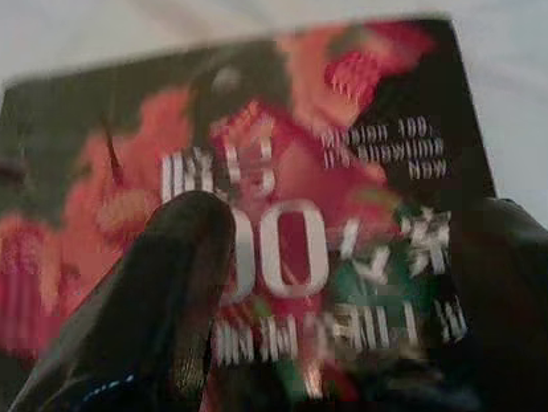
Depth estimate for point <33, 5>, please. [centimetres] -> It's 19.5 centimetres away.
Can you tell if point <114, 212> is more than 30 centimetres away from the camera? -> No.
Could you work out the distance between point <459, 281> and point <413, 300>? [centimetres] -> Looks like 1.6 centimetres.
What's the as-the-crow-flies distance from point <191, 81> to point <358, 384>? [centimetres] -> My estimate is 8.9 centimetres.
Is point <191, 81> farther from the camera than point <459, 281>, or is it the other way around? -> My answer is point <191, 81>.
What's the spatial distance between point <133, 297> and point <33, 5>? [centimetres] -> Around 16.9 centimetres, point to point.
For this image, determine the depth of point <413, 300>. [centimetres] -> Somewhere near 11.0 centimetres.
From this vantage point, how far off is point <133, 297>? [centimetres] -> The depth is 6.7 centimetres.
